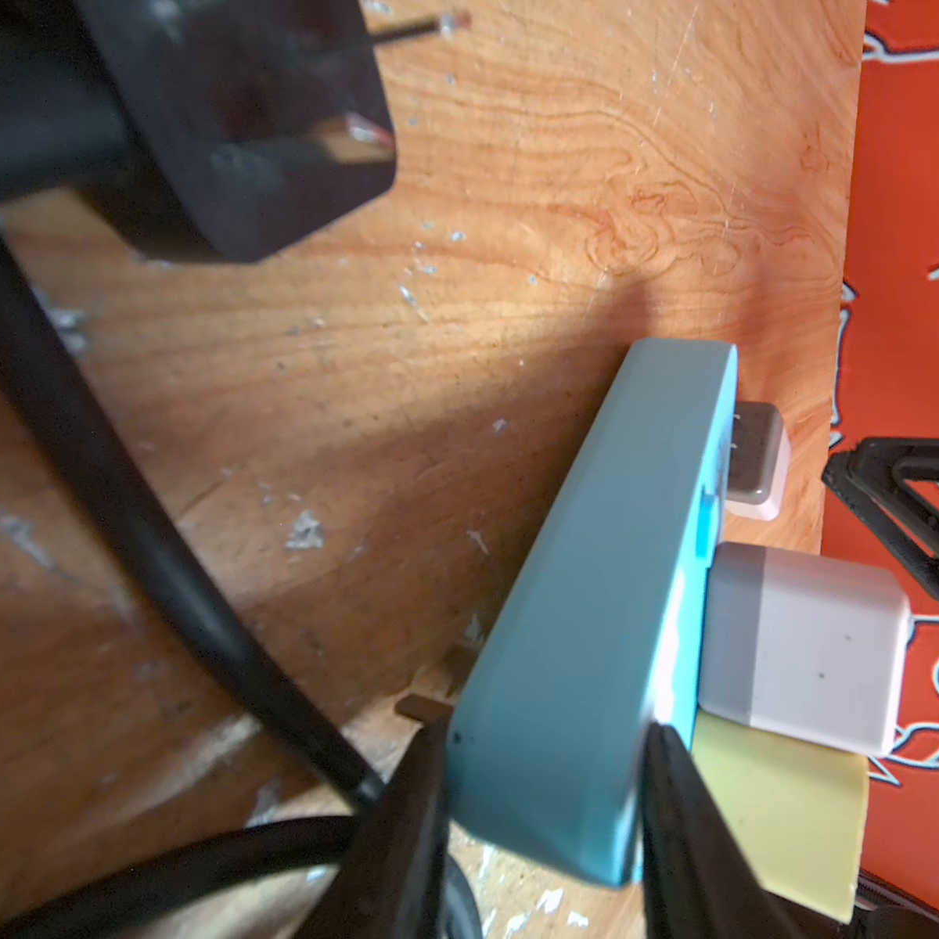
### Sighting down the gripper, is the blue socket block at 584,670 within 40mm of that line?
Yes.

